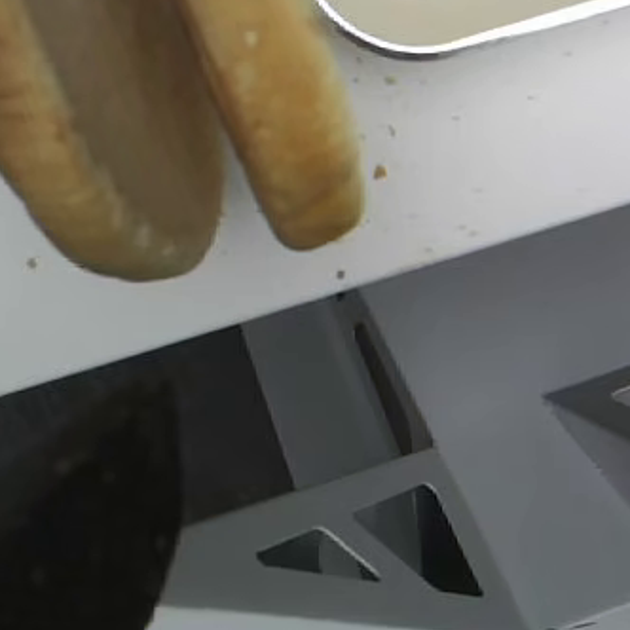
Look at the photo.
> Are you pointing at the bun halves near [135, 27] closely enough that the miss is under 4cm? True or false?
false
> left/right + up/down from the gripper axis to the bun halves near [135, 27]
Go 5.8cm left and 4.2cm up.
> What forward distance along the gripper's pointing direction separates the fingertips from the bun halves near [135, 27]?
The bun halves near [135, 27] is 7.1cm ahead.
